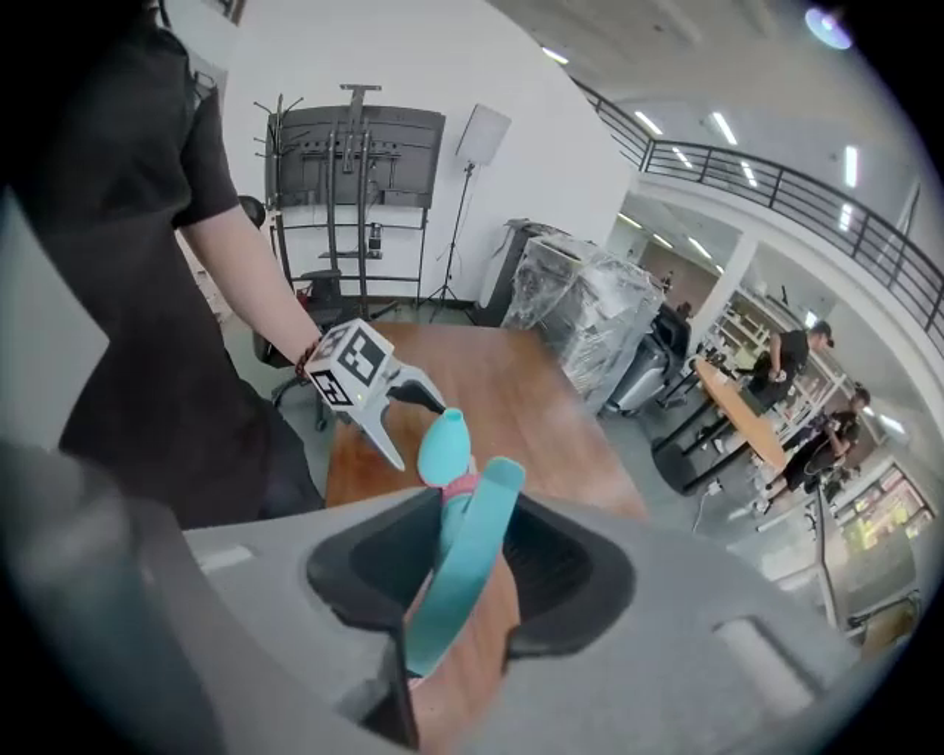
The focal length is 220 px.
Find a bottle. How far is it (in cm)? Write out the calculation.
Position in the image: (441, 449)
Endpoints: (419, 448), (469, 448)
Span in the image = 469 − 419 = 50 px
Physical span ≈ 7.1 cm
Depth = focal length × physical span / span in the image = 220 × 7.1 / 50 = 31.2 cm
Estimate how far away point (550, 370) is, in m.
0.634
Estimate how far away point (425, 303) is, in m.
1.991
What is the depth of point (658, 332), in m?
1.279
